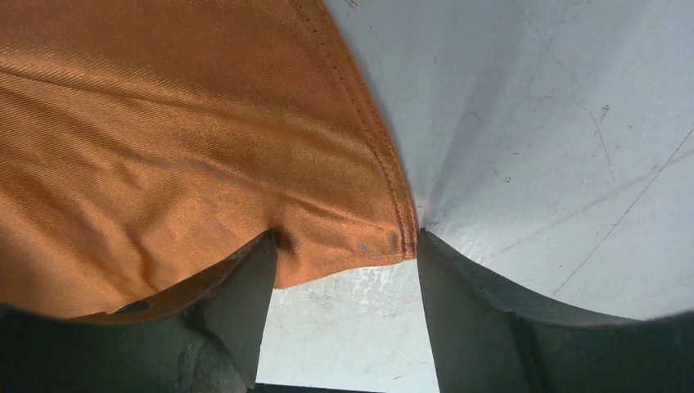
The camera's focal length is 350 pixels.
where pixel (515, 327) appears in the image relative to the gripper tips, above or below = below
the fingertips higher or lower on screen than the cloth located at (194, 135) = lower
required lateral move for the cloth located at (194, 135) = left
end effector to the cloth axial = 10 mm
